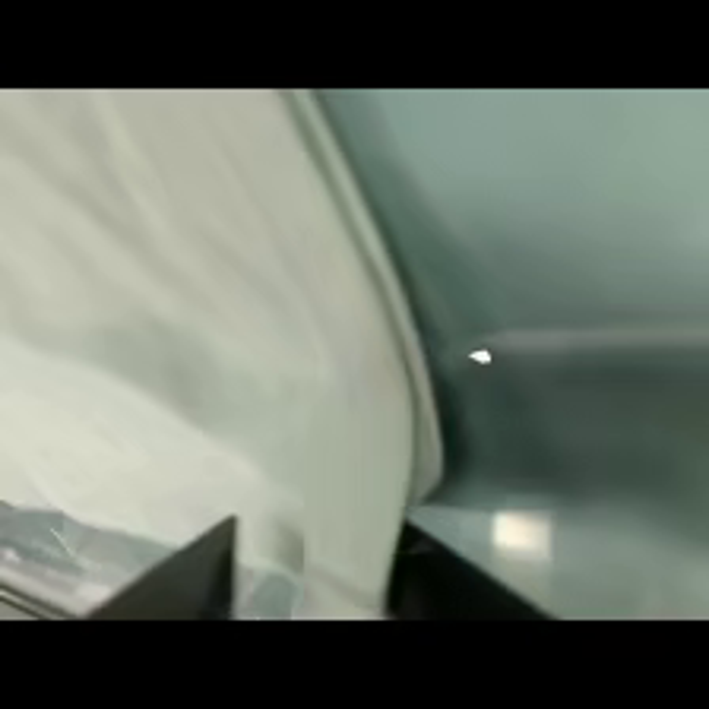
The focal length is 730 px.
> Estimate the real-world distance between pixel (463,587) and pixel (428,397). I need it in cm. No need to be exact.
Estimated: 4 centimeters.
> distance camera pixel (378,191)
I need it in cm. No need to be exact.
That's 12 centimeters.
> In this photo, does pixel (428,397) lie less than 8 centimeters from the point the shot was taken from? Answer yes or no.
No.
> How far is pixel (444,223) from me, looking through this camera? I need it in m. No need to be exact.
I'd say 0.12 meters.
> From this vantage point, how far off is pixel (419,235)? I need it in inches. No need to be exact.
It's 5 inches away.
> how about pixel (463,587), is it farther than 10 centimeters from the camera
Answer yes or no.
Yes.
